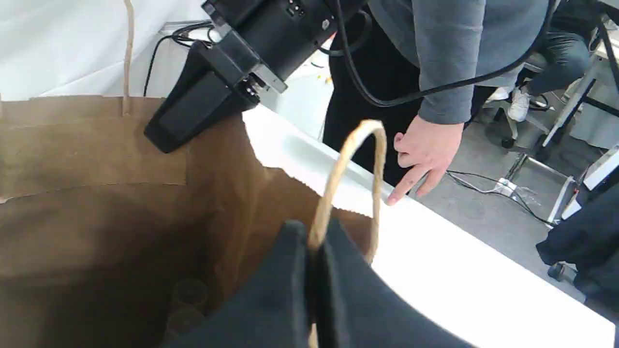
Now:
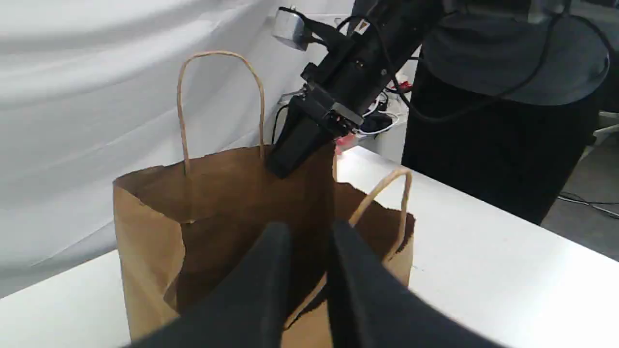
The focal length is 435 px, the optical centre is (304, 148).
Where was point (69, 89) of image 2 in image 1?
out of view
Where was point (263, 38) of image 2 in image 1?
out of view
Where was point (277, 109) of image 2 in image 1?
[157, 40]
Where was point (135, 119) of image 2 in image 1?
out of view
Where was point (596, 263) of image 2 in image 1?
[481, 253]
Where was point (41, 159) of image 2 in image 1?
out of view
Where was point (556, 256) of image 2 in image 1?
[446, 244]
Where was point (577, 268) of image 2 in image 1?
[465, 257]
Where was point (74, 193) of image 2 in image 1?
out of view
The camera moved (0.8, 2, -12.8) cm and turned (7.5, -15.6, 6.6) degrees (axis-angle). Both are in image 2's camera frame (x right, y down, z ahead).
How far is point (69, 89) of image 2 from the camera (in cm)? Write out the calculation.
In image 1: out of view, so can't triangulate
Depth ~ 104.9 cm
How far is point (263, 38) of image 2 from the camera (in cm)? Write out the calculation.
In image 1: out of view, so can't triangulate
Depth ~ 149.5 cm
